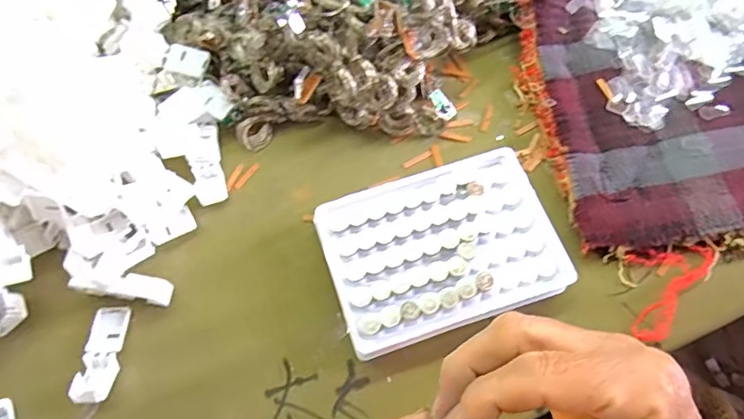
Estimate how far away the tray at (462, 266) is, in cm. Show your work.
Edge pixels: (333, 286), (546, 213)
Physical size: about 13.4 cm
Apparent size = sqrt((546 - 333)^2 + (286 - 213)^2) = 225 px
Focal length: about 530 px
Depth = focal length * physical size / apparent size = 530 * 13.4 / 225 = 31.6 cm
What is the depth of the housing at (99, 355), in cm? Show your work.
Edge pixels: (120, 306), (86, 404)
Physical size: about 6.0 cm
Apparent size = sqrt((120 - 86)^2 + (404 - 306)^2) = 104 px
Depth = focal length * physical size / apparent size = 530 * 6.0 / 104 = 30.6 cm
